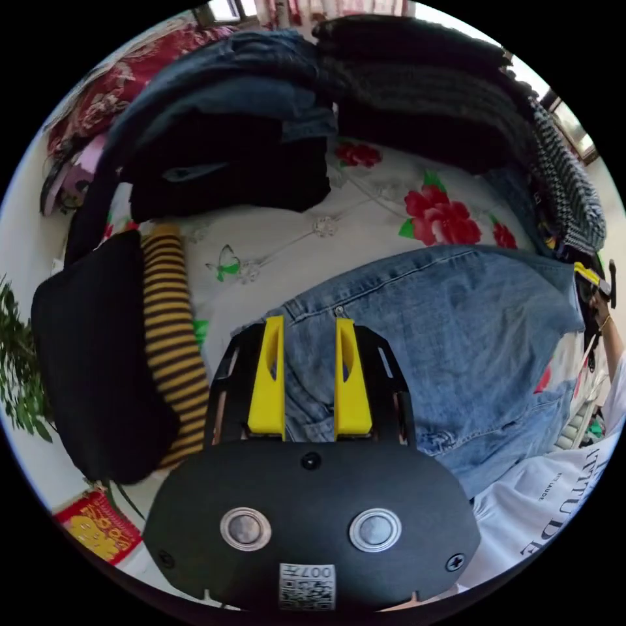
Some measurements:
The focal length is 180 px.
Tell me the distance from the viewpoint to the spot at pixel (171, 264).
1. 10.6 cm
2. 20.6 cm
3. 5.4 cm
2.

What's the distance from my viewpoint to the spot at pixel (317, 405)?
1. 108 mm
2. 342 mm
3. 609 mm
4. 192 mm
4.

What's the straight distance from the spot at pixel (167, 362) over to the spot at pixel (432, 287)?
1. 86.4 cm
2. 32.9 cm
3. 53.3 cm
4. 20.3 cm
2.

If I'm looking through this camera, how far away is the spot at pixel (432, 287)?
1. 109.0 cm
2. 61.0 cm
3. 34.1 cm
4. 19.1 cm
4.

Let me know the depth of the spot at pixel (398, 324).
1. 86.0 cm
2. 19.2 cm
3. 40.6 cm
2.

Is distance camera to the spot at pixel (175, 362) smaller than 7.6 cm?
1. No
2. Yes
1.

